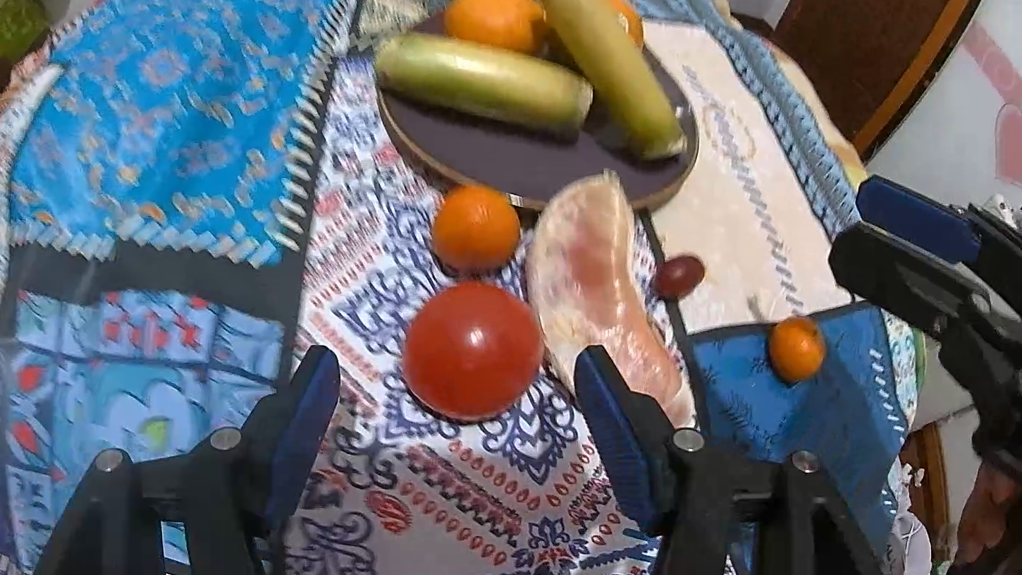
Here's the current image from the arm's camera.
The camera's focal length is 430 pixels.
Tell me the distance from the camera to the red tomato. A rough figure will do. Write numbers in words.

five inches

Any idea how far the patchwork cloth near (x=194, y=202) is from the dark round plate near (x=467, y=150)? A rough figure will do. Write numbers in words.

six inches

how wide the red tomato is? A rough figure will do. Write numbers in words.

two inches

